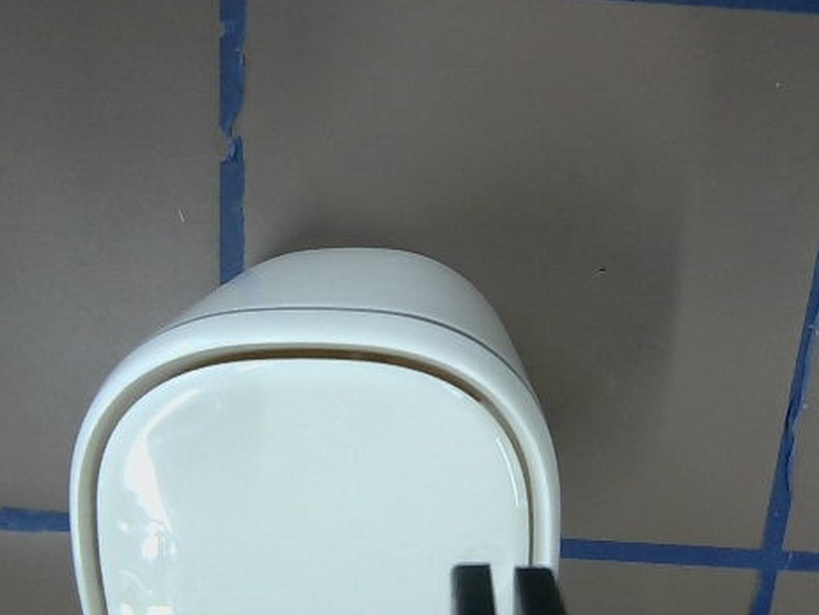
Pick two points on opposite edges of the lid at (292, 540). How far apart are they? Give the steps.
True span: about 11.3 cm
Edge pixels: (99, 558), (528, 519)
Span in pixels = sqrt((528 - 99)^2 + (558 - 519)^2) = 431 px
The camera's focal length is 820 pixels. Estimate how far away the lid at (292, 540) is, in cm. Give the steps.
Depth = focal length * true span / span in pixels = 820 * 11.3 / 431 = 21.5 cm
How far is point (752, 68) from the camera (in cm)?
31.7
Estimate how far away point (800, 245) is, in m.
0.336
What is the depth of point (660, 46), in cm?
31.5
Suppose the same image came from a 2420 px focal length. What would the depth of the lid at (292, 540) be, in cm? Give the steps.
Depth = focal length * true span / span in pixels = 2420 * 11.3 / 431 = 63.4 cm
